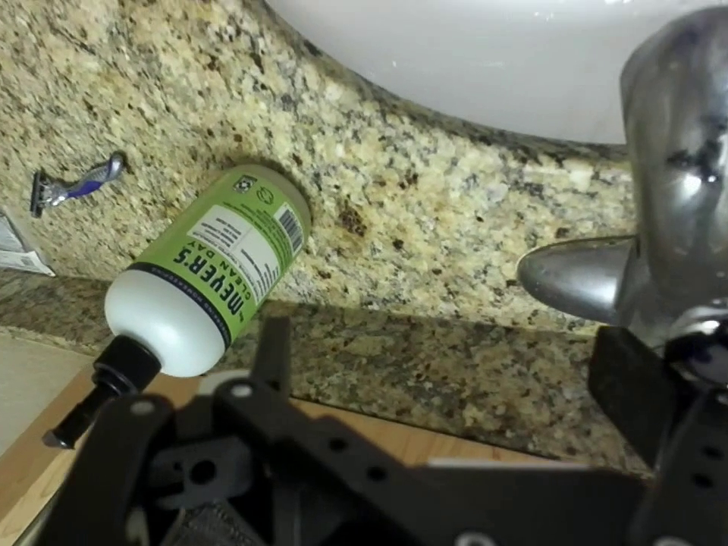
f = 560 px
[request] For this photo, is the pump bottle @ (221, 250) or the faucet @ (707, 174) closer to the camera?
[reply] The faucet
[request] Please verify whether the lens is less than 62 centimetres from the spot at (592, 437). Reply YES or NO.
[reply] YES
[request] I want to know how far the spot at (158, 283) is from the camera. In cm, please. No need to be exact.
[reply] 27 centimetres
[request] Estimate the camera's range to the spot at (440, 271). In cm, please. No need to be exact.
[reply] 34 centimetres
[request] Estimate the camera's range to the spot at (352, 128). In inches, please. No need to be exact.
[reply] 11 inches
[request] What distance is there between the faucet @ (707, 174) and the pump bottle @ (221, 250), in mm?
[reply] 214 millimetres
